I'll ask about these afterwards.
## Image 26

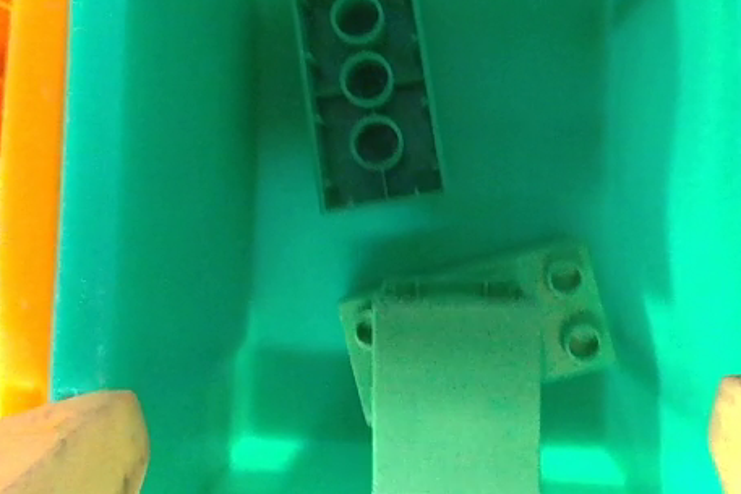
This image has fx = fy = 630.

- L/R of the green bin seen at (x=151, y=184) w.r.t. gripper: Left
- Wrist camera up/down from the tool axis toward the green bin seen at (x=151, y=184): Up
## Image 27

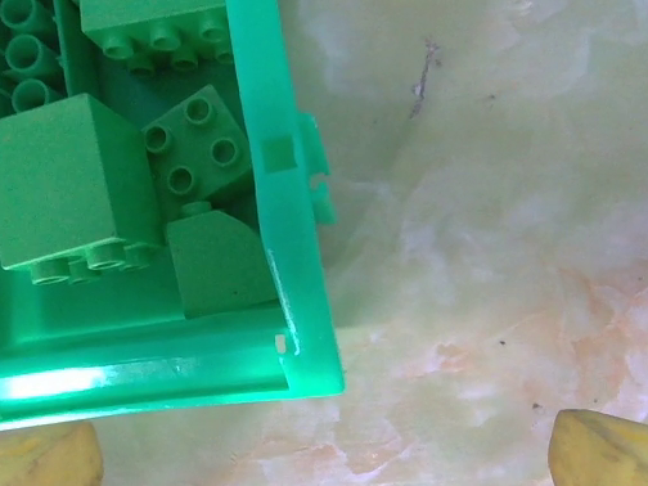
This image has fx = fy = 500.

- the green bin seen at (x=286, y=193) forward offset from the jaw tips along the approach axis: 2 cm
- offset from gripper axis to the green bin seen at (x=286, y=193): Left: 1 cm and up: 4 cm
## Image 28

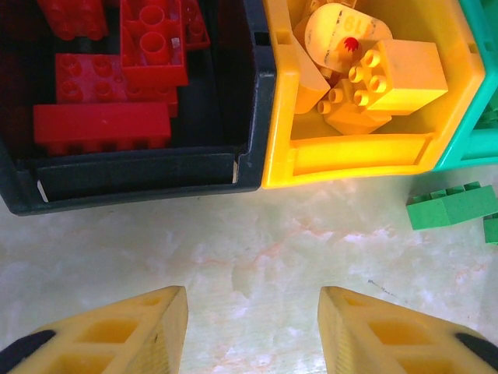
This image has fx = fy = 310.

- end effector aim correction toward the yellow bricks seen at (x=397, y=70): Right: 8 cm and up: 5 cm
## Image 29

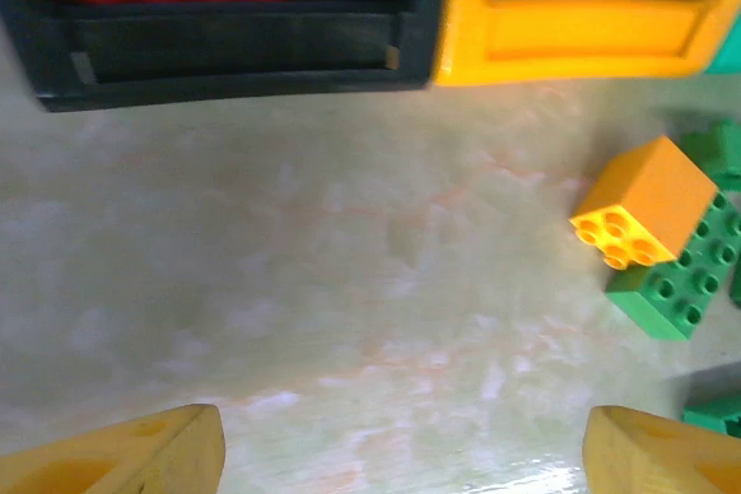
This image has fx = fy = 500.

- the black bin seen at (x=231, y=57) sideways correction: Left: 5 cm
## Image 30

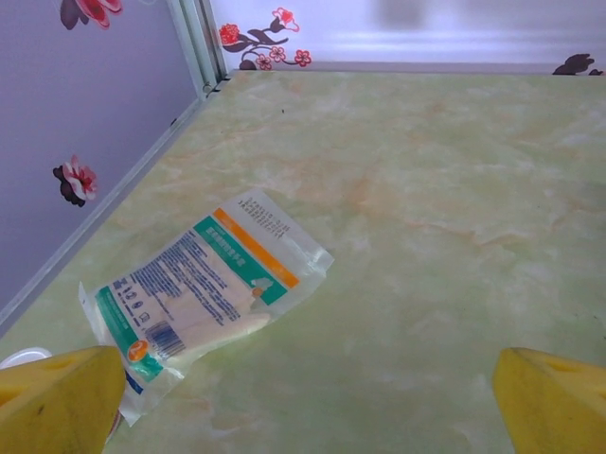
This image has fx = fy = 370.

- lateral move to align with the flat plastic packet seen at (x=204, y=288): Left: 6 cm
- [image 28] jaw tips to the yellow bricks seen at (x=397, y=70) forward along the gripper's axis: 11 cm
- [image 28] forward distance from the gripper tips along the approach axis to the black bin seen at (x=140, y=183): 6 cm
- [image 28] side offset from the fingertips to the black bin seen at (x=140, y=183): Left: 6 cm
